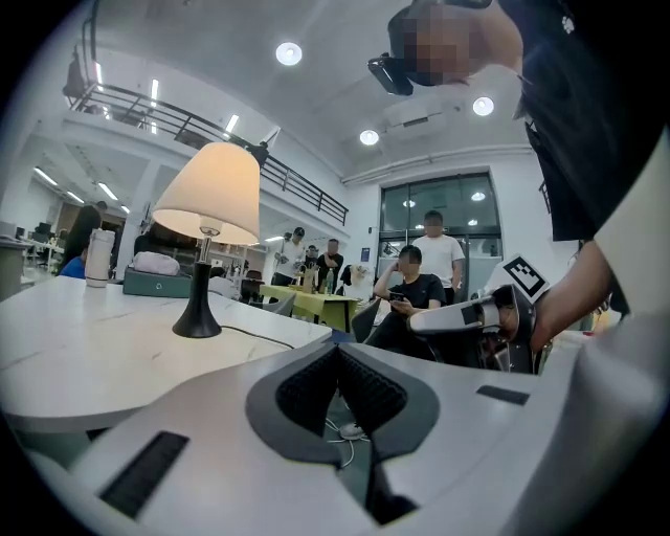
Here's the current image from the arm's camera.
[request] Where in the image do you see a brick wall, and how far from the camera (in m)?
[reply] Can't see any brick wall
[request] Is distance camera to the lamp at (x=206, y=208) smaller than 0.34 metres?
[reply] Yes
[request] Any smooth matt shade in view?
[reply] Yes
